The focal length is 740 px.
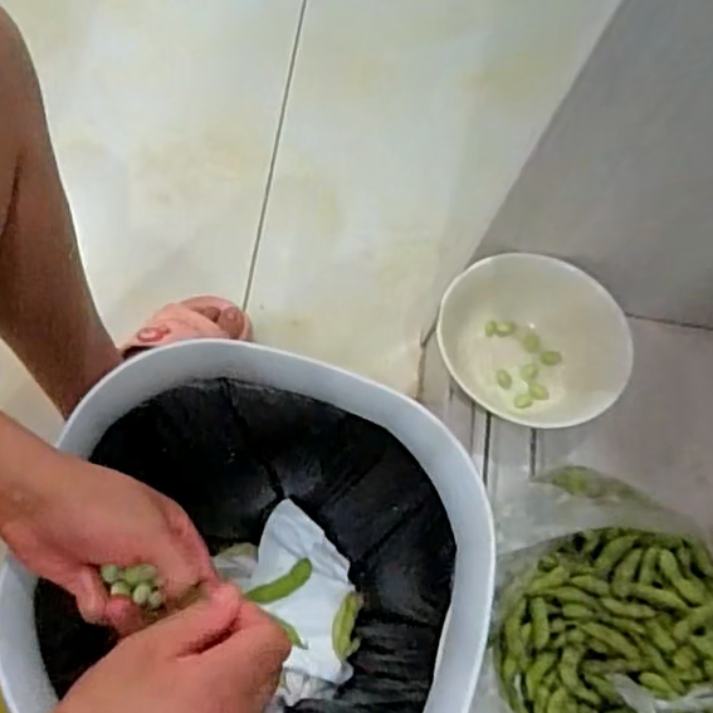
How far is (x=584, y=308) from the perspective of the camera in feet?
2.166

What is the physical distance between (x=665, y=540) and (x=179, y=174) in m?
0.638

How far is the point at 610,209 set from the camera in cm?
61.7

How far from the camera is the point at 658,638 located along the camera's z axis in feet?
1.879

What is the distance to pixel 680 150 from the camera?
0.557m

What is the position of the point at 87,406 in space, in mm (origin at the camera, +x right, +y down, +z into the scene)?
(-172, 32, 447)

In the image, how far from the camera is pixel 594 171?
1.903 feet

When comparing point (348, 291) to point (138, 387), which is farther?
point (348, 291)

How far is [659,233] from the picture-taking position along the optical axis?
0.639m

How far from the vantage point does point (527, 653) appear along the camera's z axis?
1.904 feet

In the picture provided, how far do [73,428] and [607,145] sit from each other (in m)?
0.411

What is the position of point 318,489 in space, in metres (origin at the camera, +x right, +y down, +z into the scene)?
(-0.032, 0.101, 0.563)

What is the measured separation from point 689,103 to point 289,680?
48.0 cm

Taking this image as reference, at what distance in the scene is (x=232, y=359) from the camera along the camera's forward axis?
477 millimetres

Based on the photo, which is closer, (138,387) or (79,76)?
(138,387)

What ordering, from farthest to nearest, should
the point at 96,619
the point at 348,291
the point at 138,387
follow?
the point at 348,291 > the point at 138,387 > the point at 96,619

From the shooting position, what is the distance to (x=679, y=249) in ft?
2.142

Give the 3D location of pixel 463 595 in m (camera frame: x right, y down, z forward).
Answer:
(0.058, 0.140, 0.450)

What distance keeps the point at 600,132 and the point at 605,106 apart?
0.027 m

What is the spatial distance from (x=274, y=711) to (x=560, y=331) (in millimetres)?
391

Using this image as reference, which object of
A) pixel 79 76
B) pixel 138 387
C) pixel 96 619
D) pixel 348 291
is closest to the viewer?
pixel 96 619

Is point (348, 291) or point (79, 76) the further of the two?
point (79, 76)

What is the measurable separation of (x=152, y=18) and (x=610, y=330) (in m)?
0.838
